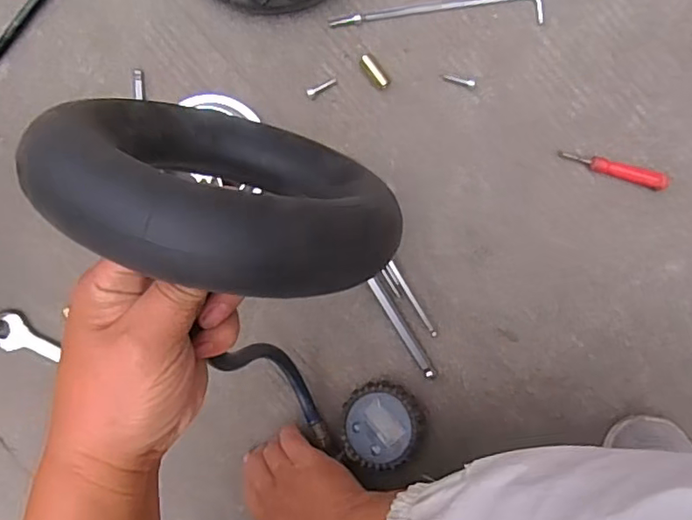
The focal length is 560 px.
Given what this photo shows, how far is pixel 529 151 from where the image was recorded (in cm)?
48.5

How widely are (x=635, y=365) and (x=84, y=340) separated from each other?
0.459 m

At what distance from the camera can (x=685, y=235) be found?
48.3cm

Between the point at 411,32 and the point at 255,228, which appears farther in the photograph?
the point at 411,32

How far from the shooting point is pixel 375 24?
47.5 centimetres

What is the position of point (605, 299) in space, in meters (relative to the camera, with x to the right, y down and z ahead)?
(0.231, 0.035, 0.496)

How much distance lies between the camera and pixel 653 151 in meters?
0.475

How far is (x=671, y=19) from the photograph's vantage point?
469mm

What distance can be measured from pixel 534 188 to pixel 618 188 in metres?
0.070

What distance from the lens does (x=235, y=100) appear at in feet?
1.595

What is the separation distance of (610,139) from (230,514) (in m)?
0.480

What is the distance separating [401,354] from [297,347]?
94 mm

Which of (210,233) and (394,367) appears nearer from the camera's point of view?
(210,233)

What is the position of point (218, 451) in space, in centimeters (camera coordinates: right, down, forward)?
(-11.9, 17.7, 52.9)

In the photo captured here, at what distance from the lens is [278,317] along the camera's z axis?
0.510m

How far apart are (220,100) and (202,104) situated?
16 millimetres

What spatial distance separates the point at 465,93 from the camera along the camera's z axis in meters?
0.479

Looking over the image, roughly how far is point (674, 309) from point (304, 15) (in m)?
0.414

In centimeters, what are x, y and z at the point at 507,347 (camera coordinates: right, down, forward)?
(14.6, 7.7, 50.4)

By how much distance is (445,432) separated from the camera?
1.685 feet
